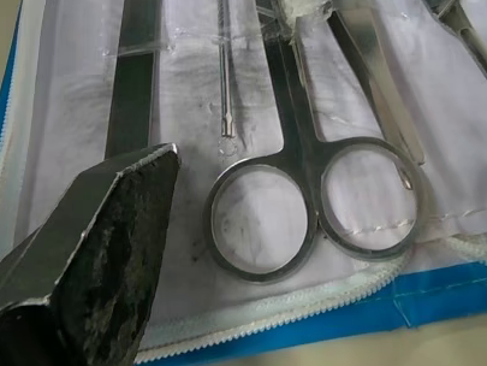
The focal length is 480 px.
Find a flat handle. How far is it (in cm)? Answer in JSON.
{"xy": [138, 24], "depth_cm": 12.9}
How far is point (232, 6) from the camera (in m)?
0.131
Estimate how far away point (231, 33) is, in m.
0.125
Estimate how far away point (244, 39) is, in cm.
12.4
